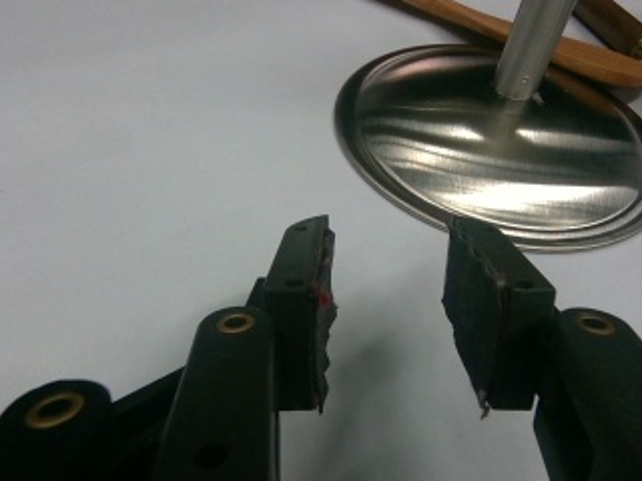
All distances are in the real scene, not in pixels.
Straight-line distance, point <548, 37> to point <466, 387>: 13 cm.
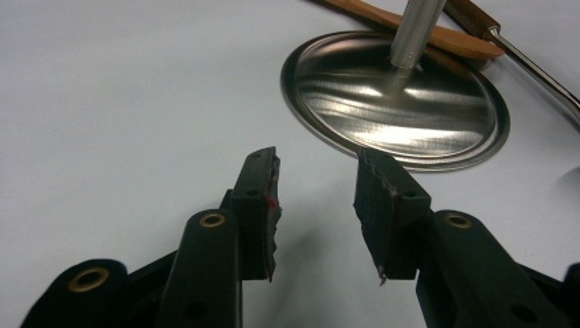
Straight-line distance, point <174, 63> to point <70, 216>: 12 cm.
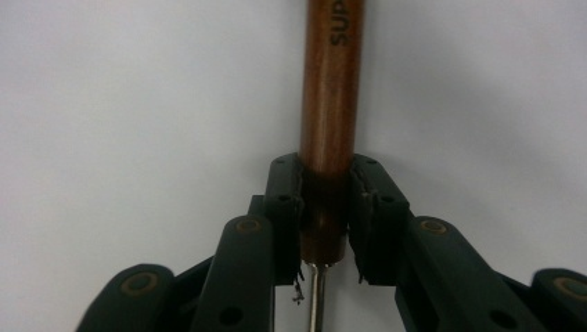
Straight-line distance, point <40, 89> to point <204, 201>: 7 cm.
